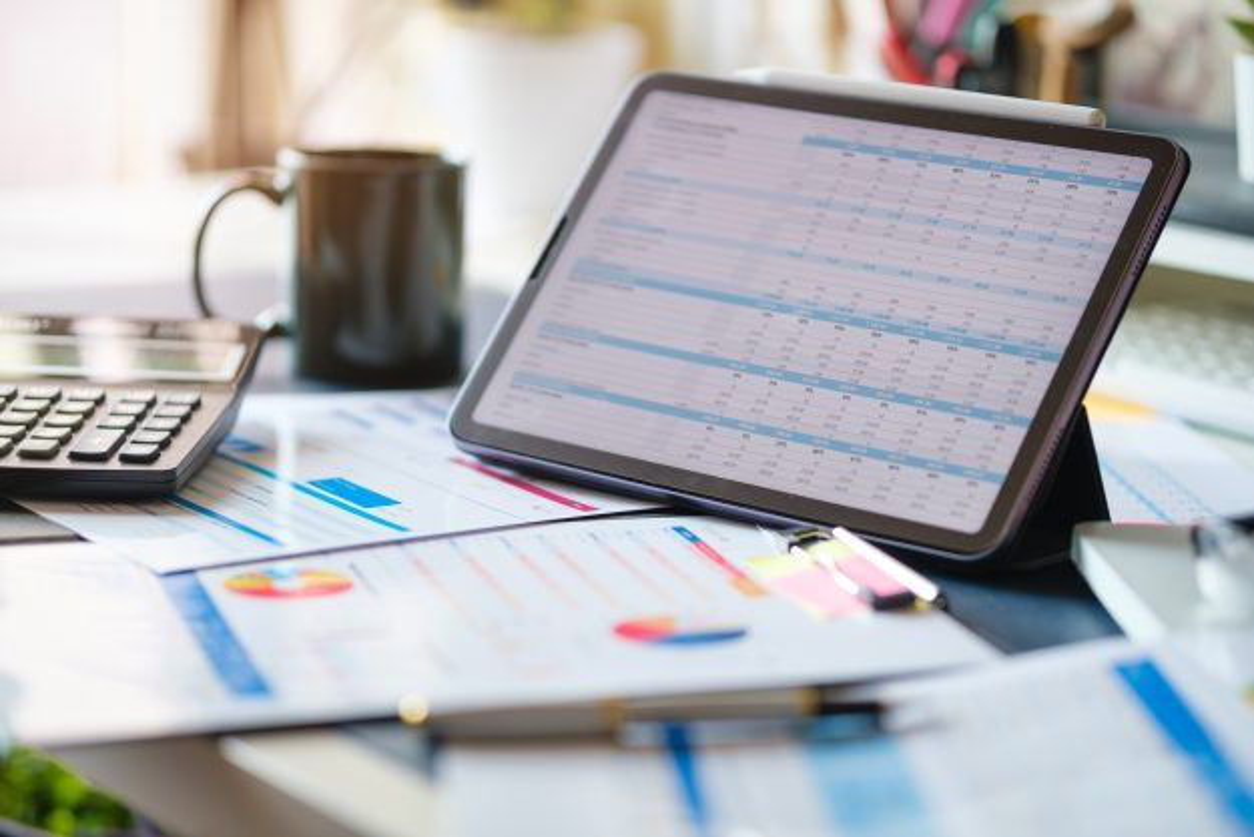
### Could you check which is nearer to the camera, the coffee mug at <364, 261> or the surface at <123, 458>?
The surface at <123, 458> is closest.

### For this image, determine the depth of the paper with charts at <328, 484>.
It's about 0.935 metres away.

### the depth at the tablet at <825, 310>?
Around 0.919 metres.

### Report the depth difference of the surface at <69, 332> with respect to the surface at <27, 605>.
The surface at <69, 332> sits 0.225 metres further back.

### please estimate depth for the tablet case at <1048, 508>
It's 0.875 metres away.

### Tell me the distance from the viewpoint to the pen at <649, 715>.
0.732 metres or so.

